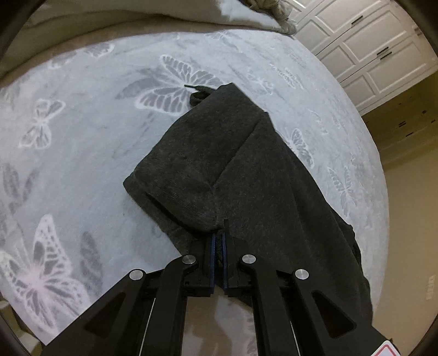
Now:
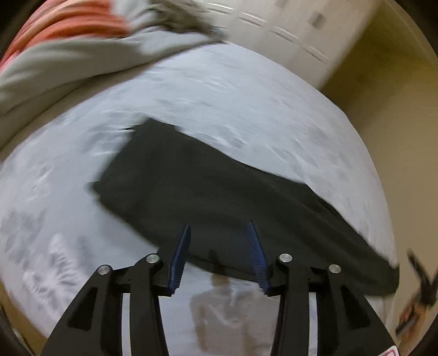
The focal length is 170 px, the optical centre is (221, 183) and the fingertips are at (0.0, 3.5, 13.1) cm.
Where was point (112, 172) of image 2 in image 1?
[167, 146]
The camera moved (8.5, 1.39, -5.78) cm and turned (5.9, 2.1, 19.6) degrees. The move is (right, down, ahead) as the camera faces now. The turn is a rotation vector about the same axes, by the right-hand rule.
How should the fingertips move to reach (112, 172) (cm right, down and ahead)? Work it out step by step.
Match in image 1: (167, 146)
Lens distortion: too large to triangulate
Estimated depth ≈ 17.4 cm
Right of the camera ≈ -13.2 cm
Down from the camera ≈ -1.4 cm
Offset = (right, down, depth) − fingertips = (-13.2, -1.4, 17.4) − (0.0, 3.5, 13.1) = (-13.2, -4.9, 4.3) cm
Between the fingers? no
